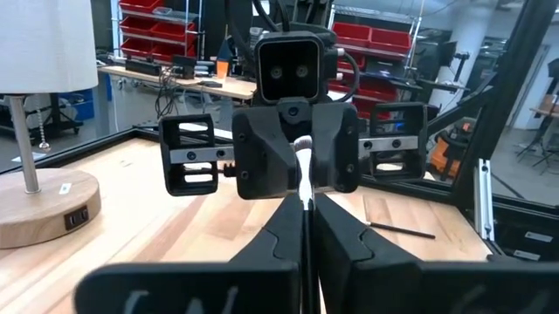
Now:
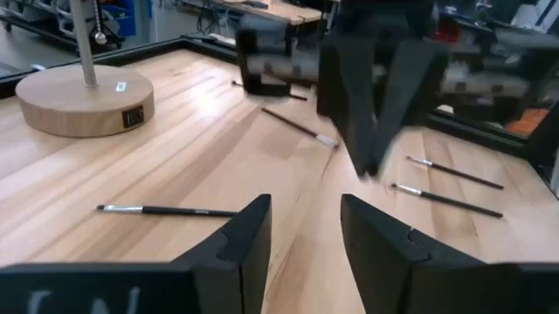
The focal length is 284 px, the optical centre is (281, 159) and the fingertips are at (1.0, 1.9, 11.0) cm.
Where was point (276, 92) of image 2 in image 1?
[204, 190]
